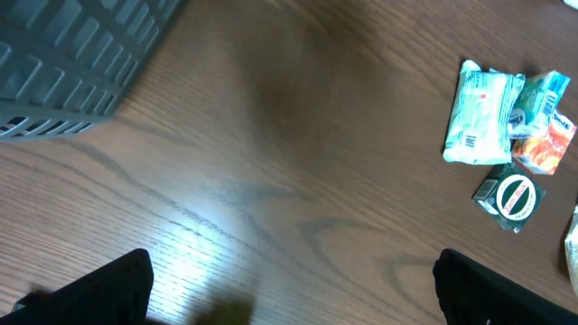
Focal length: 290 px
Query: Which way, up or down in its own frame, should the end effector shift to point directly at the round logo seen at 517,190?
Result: down
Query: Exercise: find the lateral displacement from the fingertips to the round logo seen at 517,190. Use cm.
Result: 27.7 to the right
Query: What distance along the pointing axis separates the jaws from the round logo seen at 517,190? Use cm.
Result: 23.6
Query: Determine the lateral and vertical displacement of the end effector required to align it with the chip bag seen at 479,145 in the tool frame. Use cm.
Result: 22.2 to the right, 6.1 down
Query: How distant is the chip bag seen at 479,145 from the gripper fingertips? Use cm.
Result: 33.8
